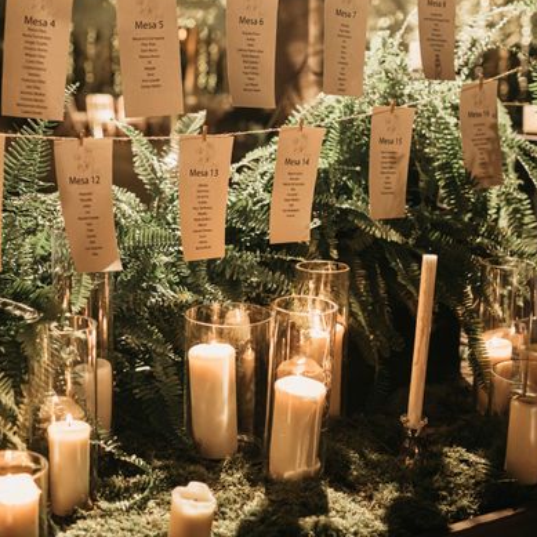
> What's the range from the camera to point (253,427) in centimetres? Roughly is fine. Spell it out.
One hundred eighty-five centimetres.
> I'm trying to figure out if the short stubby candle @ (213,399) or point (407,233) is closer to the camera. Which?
The short stubby candle @ (213,399).
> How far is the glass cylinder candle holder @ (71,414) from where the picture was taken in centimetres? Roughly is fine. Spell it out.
One hundred sixty-nine centimetres.
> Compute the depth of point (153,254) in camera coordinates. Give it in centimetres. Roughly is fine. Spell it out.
One hundred ninety-eight centimetres.
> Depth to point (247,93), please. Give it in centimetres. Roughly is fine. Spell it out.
One hundred eighty-eight centimetres.
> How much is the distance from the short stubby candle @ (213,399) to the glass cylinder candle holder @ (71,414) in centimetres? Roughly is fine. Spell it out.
Twenty-two centimetres.
